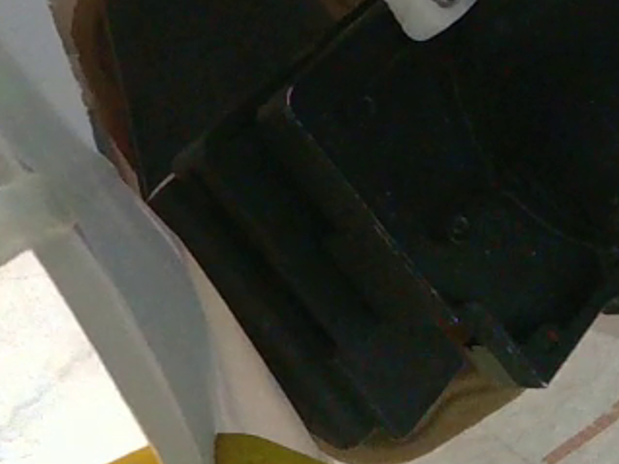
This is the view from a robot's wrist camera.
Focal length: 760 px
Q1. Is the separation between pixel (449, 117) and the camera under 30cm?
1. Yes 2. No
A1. 1

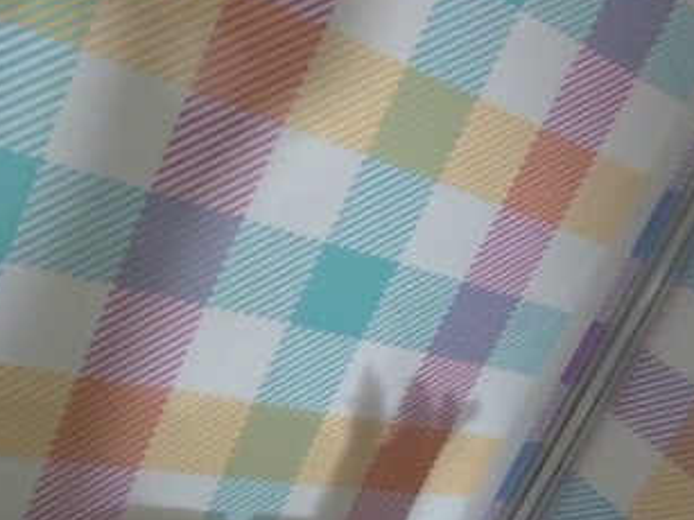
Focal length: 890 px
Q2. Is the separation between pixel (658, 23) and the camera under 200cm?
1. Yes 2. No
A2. 1

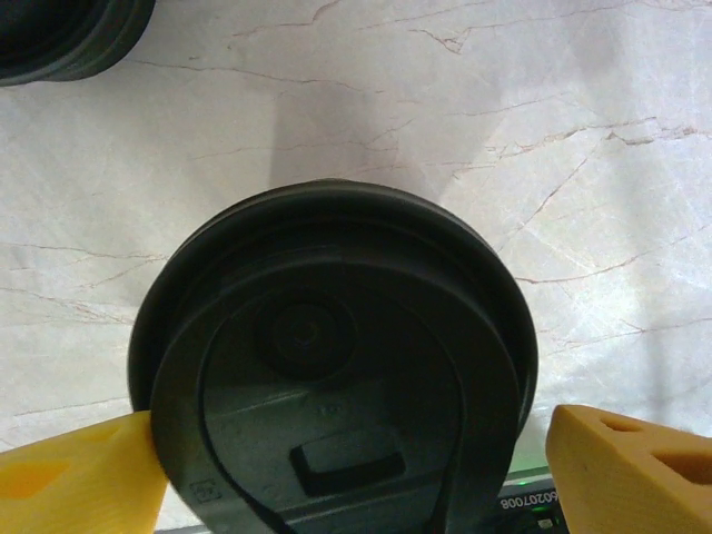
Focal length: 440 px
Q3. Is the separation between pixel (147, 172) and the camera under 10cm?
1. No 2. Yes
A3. 1

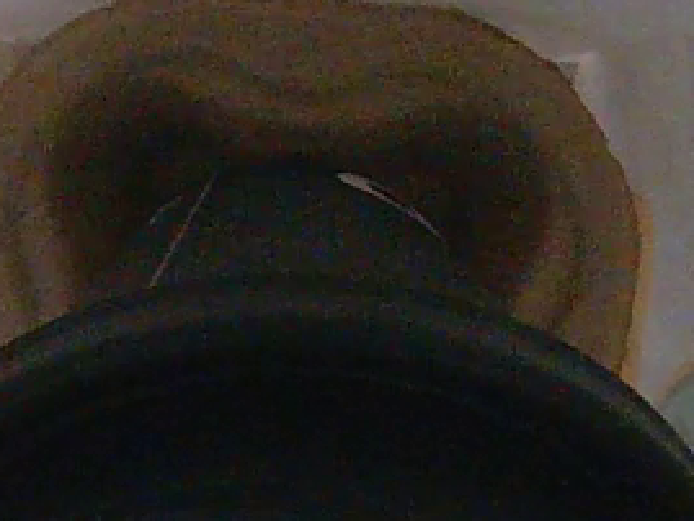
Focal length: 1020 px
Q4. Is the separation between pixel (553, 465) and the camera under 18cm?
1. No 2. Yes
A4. 2

